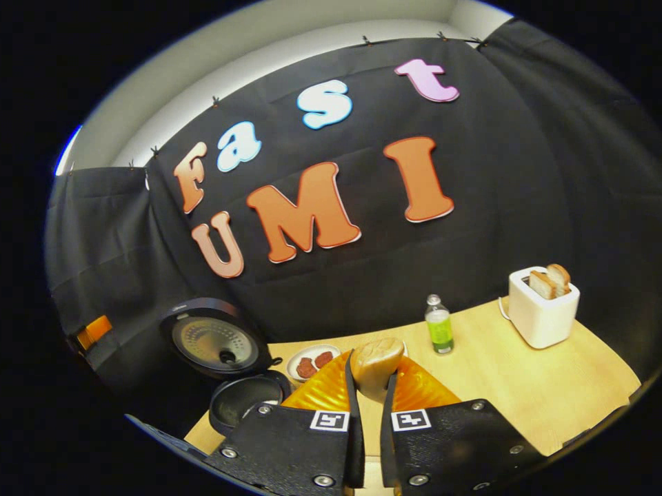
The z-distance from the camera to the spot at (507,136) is 48 cm.
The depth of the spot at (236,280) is 94 cm.
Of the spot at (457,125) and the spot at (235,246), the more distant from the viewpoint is the spot at (235,246).
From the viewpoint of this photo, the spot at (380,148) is 63 cm away.
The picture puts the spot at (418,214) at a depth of 65 cm.
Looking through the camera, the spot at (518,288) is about 39 cm away.
